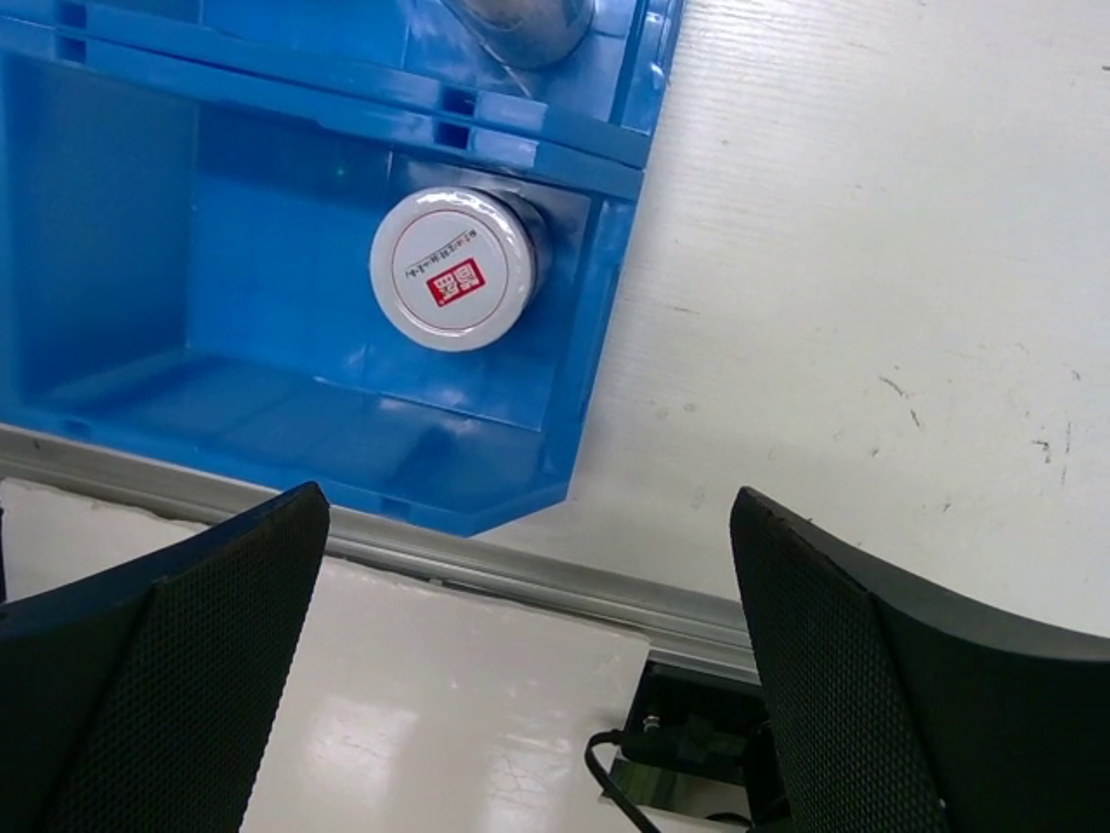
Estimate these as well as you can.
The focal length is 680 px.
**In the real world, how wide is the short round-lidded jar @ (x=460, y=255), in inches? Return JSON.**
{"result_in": 2.5}

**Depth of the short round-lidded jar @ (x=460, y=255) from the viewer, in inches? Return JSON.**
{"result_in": 9.9}

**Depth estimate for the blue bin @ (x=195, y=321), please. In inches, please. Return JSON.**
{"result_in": 14.6}

